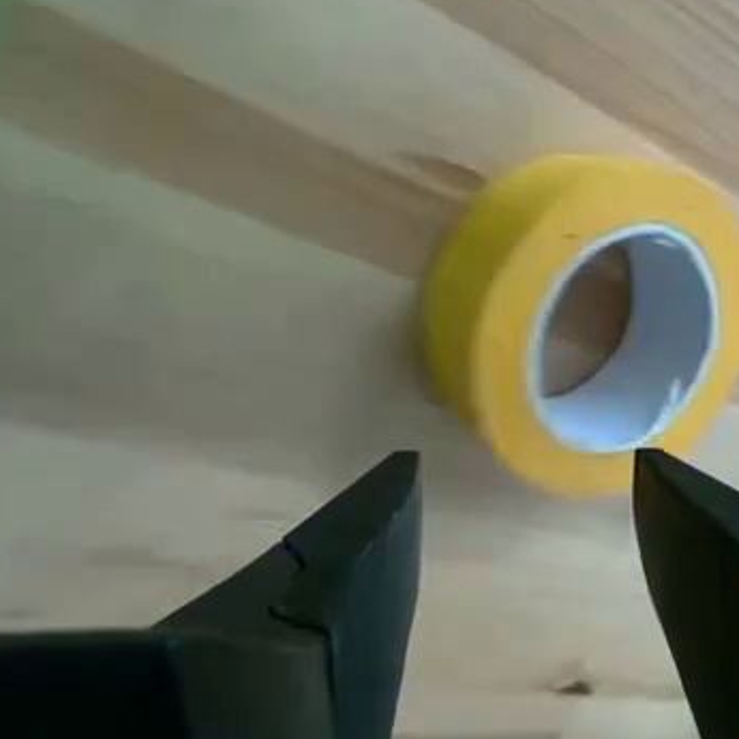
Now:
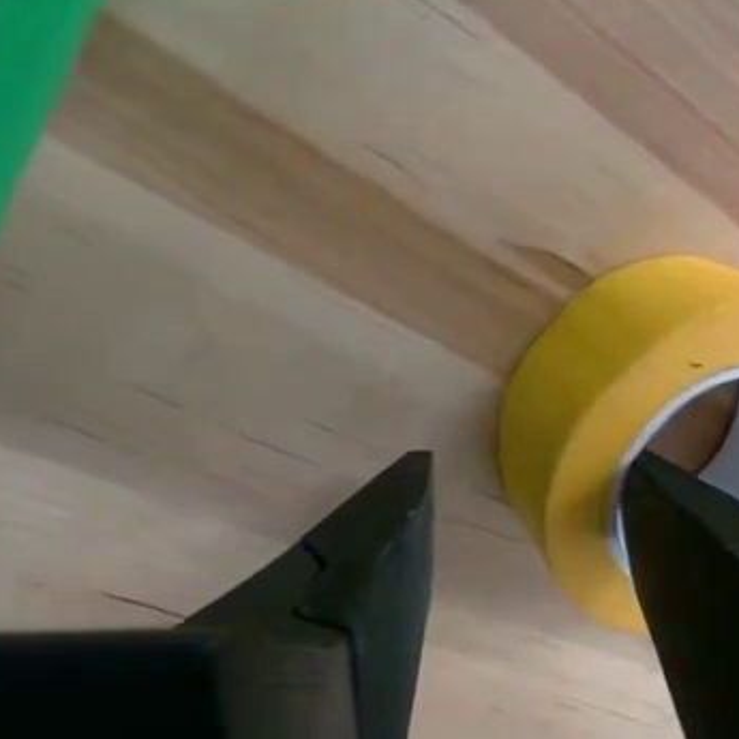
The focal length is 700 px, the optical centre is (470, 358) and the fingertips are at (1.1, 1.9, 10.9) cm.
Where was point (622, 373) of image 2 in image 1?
[511, 255]
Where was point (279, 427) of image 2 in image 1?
[225, 359]
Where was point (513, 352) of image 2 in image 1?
[424, 257]
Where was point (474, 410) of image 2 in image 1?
[398, 316]
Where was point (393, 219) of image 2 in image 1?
[295, 147]
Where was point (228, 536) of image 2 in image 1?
[198, 477]
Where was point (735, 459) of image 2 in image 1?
[641, 332]
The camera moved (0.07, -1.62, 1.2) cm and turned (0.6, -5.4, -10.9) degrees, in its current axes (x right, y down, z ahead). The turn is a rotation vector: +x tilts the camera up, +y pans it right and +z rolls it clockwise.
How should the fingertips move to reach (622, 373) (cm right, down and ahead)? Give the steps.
Match in image 1: (511, 255)
Lens distortion: small
With the camera's turn undone = (511, 255) rotated by (-0.6, 5.4, 10.9) degrees = (596, 277)
Disparity in y = 277 - 373 = -96 px
Pixels from centre = 277 - 358 = -81 px
Depth = (focal length * move down - pixels from centre * move ahead) / disparity = (700 * (-1.62) - (-81) * 1.2) / (-96) = (-1134 - (-97.2)) / (-96) = -1036.8 / (-96) = 10.8 cm
Right of the camera = (x - centre x) * depth / focal length = (622 - 470) * 10.8 / 700 = 2.3 cm
Down from the camera = (y - centre y) * depth / focal length = (373 - 358) * 10.8 / 700 = 0.2 cm
From the fingertips = (right, down, depth) - fingertips = (2.3, 0.2, 10.8) - (1.1, 1.9, 10.9) = (1.2, -1.7, -0.1) cm
Would the fingertips close on that exact spot? maybe
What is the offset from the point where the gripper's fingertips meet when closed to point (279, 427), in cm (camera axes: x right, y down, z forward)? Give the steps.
Match in image 1: (225, 359)
Lens distortion: small
With the camera's turn undone = (225, 359) rotated by (-0.6, 5.4, 10.9) degrees = (300, 327)
Disparity in y = 327 - 427 = -100 px
Pixels from centre = 327 - 358 = -31 px
Depth = (focal length * move down - pixels from centre * move ahead) / disparity = (700 * (-1.62) - (-31) * 1.2) / (-100) = (-1134 - (-37.2)) / (-100) = -1096.8 / (-100) = 11.0 cm
Right of the camera = (x - centre x) * depth / focal length = (279 - 470) * 11.0 / 700 = -3.0 cm
Down from the camera = (y - centre y) * depth / focal length = (427 - 358) * 11.0 / 700 = 1.1 cm
From the fingertips = (right, down, depth) - fingertips = (-3.0, 1.1, 11.0) - (1.1, 1.9, 10.9) = (-4.1, -0.8, 0.1) cm
Would the fingertips close on that exact spot? maybe
